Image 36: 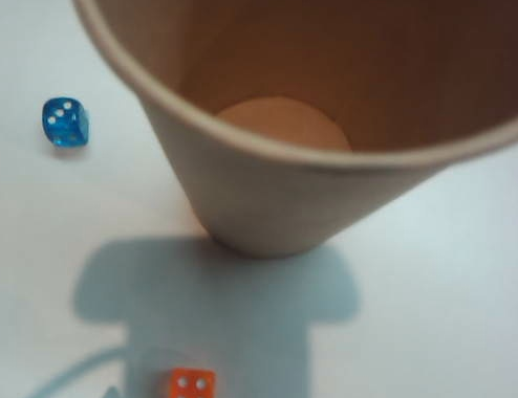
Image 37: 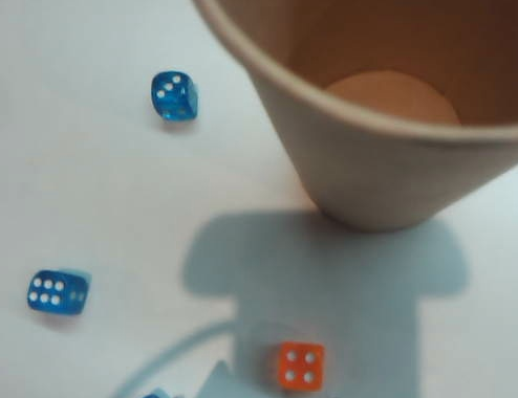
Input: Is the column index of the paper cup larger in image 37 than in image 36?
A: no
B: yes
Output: B
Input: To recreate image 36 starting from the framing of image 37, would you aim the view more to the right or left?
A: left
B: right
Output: B
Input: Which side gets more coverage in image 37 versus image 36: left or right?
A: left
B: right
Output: A
